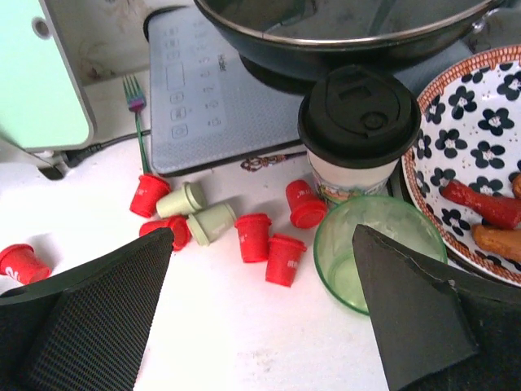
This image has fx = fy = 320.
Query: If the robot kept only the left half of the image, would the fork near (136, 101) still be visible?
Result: yes
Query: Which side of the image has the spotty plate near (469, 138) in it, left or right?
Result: right
